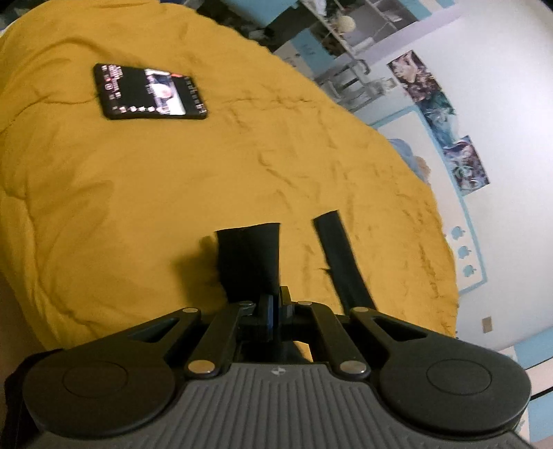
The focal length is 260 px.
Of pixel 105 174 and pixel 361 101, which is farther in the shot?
pixel 361 101

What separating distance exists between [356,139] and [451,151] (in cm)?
137.5

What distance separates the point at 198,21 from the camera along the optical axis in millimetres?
326

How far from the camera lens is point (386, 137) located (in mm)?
1851

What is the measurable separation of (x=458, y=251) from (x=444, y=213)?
336 mm

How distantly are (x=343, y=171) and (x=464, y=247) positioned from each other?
1.683m

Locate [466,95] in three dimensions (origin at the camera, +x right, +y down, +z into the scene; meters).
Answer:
(1.524, -1.067, 1.426)

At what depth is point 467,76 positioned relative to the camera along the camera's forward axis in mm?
1364

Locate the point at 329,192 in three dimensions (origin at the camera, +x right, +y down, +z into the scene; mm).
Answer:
(113, -78, 546)

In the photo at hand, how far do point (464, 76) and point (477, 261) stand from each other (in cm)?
152.5

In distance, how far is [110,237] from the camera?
15.9 centimetres

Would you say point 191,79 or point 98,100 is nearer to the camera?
point 98,100

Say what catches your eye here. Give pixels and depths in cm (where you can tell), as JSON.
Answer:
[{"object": "yellow quilt", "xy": [138, 207], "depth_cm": 19.0}, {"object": "black pants", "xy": [249, 263]}, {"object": "phone", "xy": [150, 92], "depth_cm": 22.8}]

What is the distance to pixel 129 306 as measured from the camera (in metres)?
0.156

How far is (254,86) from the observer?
42.7cm

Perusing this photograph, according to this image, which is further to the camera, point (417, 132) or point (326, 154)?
point (417, 132)

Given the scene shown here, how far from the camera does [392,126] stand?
5.976 ft

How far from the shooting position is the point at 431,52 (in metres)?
1.466
